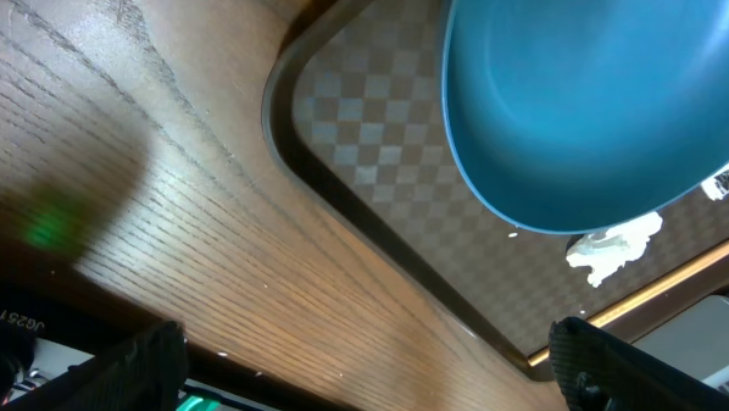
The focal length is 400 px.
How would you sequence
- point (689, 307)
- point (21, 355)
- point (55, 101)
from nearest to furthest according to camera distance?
point (55, 101)
point (21, 355)
point (689, 307)

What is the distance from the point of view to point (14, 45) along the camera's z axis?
15.4 centimetres

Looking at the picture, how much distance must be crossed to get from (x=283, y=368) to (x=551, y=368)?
0.268 m

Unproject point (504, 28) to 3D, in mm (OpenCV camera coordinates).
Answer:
(68, -86, 192)

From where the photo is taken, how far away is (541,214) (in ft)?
0.697

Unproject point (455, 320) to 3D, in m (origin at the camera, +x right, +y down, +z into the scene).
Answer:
(0.071, 0.089, 0.309)

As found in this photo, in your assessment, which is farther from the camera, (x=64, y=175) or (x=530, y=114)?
(x=530, y=114)

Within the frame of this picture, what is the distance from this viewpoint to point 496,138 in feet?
0.718

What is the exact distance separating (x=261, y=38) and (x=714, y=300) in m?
0.490

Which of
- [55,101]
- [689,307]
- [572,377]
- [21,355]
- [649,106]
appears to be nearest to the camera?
[572,377]

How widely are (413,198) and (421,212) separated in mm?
13

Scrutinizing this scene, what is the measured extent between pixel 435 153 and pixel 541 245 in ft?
0.419

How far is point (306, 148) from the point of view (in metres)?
0.206

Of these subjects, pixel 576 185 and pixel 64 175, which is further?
pixel 576 185

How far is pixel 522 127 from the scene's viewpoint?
0.225 m

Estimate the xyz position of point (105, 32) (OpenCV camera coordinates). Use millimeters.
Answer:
(-105, -70, 158)

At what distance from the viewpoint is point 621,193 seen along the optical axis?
224 mm

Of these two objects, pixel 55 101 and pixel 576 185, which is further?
pixel 576 185

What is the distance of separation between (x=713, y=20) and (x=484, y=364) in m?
0.305

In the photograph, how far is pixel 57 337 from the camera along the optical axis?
210mm

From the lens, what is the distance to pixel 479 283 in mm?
301

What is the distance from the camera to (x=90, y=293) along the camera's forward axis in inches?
8.91

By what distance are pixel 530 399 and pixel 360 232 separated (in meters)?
0.342
